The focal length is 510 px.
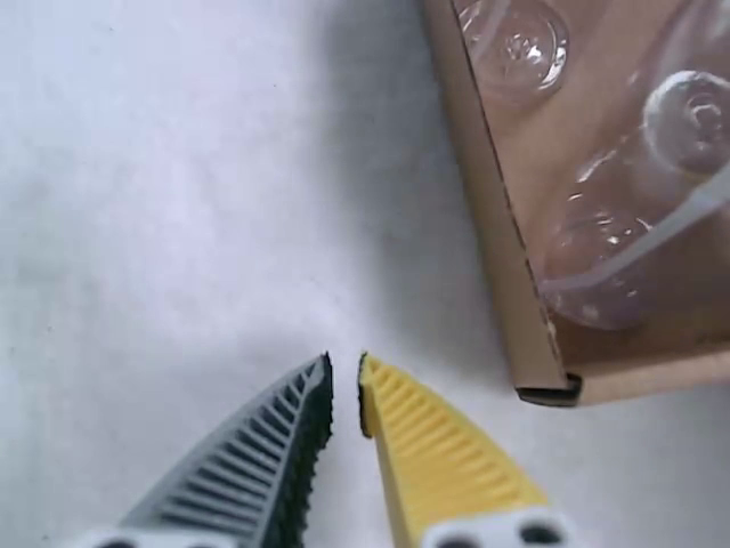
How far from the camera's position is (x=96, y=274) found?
0.554ft

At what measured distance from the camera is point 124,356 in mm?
163

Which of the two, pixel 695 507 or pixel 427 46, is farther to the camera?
pixel 427 46

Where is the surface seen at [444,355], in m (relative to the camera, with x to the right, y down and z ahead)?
(0.024, 0.025, 0.159)

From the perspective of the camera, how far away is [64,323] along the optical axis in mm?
166

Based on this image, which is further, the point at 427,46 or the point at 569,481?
the point at 427,46

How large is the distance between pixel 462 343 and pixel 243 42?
0.131m

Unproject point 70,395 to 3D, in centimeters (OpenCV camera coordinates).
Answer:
(-9.2, 3.7, 16.1)

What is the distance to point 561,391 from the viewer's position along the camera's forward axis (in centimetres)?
12.2

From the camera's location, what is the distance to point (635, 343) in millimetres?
157

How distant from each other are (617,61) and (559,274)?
0.252 ft

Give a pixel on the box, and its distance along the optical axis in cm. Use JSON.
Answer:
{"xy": [537, 365], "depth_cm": 13.0}

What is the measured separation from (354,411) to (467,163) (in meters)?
0.083

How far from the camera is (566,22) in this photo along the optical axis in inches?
6.83

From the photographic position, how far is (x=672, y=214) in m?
0.162

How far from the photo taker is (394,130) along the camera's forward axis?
176 millimetres

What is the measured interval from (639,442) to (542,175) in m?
0.086
